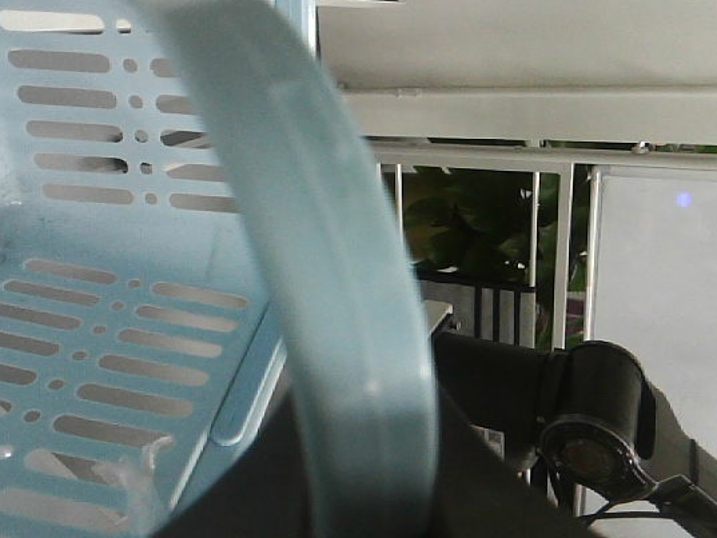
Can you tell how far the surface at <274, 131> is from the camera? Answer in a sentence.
By my estimate, the surface at <274, 131> is 7.5 cm from the camera.
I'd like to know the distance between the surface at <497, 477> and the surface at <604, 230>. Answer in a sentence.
Taking depth into account, the surface at <497, 477> and the surface at <604, 230> are 104.8 cm apart.
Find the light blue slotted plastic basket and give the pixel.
<120, 228>
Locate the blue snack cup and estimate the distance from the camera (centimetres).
I can't answer that: there isn't a blue snack cup in the photo.
